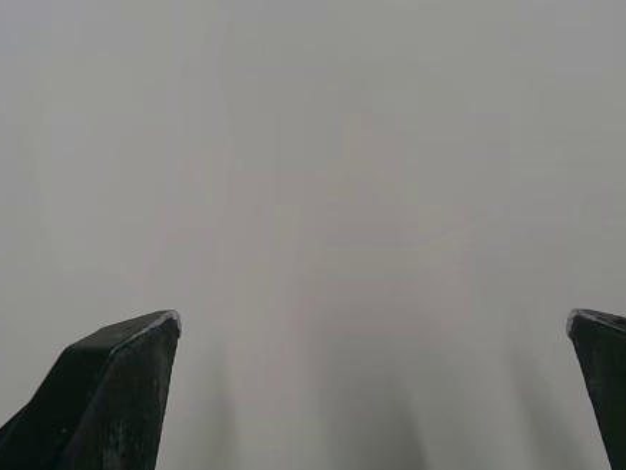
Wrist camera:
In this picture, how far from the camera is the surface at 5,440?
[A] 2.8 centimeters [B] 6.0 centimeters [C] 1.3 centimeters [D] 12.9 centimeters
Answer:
[B] 6.0 centimeters
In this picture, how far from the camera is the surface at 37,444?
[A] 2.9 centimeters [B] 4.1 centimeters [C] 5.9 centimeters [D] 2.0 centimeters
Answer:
[C] 5.9 centimeters
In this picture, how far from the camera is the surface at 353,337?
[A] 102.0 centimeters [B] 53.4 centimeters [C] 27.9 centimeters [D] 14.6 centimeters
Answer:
[D] 14.6 centimeters
